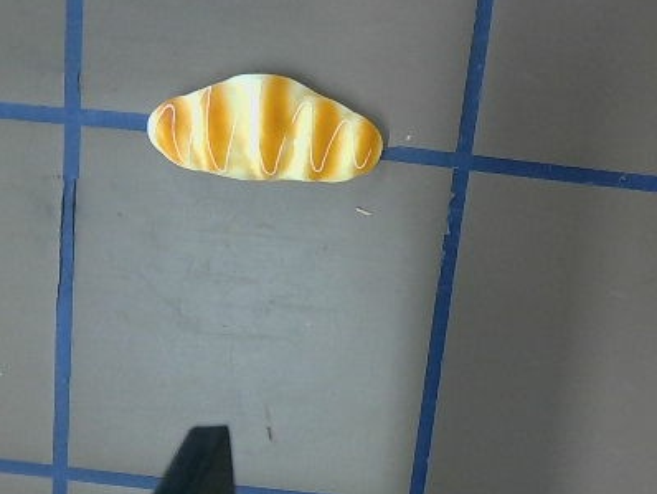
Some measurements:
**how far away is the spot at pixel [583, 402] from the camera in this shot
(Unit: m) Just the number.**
0.498

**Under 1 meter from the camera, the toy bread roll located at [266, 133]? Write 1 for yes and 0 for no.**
1

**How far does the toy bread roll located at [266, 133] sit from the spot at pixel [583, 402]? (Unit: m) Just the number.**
0.269

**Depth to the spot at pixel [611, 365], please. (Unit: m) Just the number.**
0.491

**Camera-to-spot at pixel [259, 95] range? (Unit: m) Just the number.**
0.446

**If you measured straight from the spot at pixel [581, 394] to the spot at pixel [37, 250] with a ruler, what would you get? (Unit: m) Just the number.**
0.364

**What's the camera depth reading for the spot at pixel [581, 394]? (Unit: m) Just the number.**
0.497

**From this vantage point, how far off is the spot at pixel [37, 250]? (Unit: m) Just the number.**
0.510

